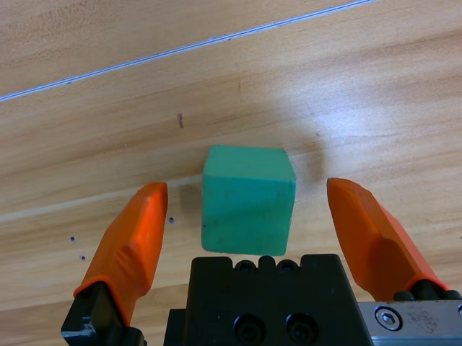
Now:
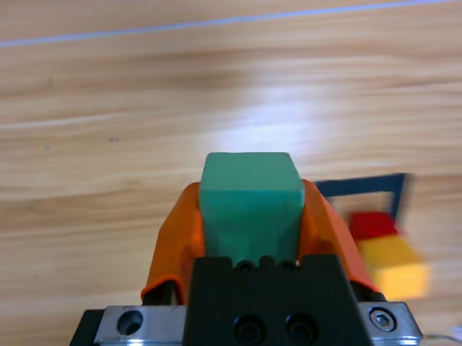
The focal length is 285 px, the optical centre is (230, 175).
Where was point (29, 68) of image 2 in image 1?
[158, 99]
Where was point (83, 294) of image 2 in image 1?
out of view
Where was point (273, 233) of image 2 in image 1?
moved
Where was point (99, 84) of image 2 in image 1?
[269, 111]
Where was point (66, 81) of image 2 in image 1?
[215, 112]
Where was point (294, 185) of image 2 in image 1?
moved
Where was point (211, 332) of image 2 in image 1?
on the gripper
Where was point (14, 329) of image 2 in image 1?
out of view
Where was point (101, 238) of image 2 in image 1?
hidden
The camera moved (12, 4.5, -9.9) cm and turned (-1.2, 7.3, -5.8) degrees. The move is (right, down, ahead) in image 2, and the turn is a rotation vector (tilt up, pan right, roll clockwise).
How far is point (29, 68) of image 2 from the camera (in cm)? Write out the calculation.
In image 1: (158, 99)
Lens distortion: small
Corrected for the turn = (158, 99) rotated by (1.2, -7.3, 5.8) degrees = (126, 80)
Parallax in x = 126 - 29 = 97 px
Pixels from centre = 126 - 230 = -104 px
Depth = (focal length * move right - pixels from centre * move ahead) / parallax = (285 * 12 - (-104) * (-9.9)) / 97 = (3420 - 1029.6) / 97 = 2390.4 / 97 = 24.6 cm
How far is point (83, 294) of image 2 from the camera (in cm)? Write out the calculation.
In image 1: out of view, so can't triangulate
Depth ~ 35.1 cm
